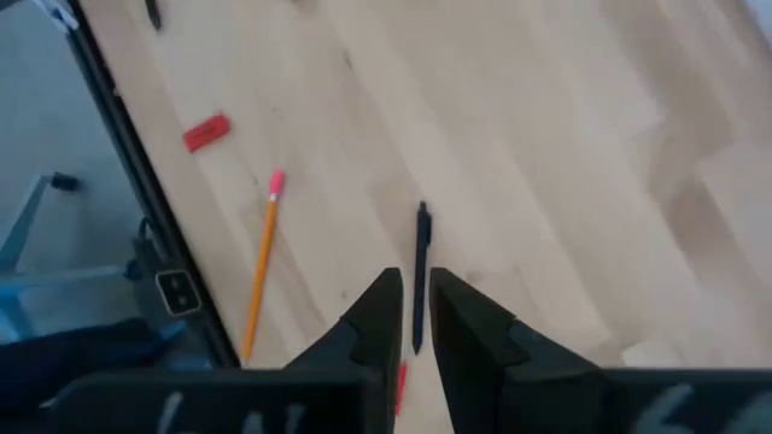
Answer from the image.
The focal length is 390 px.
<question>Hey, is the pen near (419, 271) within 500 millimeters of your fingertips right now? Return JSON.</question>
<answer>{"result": true}</answer>
